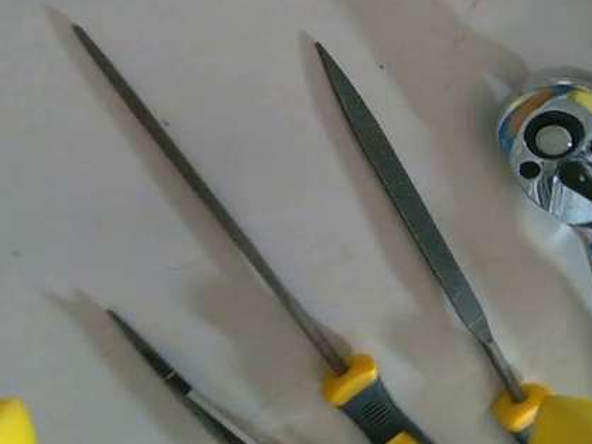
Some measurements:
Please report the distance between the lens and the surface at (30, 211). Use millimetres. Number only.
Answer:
138
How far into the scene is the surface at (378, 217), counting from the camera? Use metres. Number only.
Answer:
0.152
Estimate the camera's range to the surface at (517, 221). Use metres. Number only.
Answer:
0.158
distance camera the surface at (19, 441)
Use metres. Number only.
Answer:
0.085
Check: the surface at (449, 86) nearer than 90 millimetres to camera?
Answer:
no
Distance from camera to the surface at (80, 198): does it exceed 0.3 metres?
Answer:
no
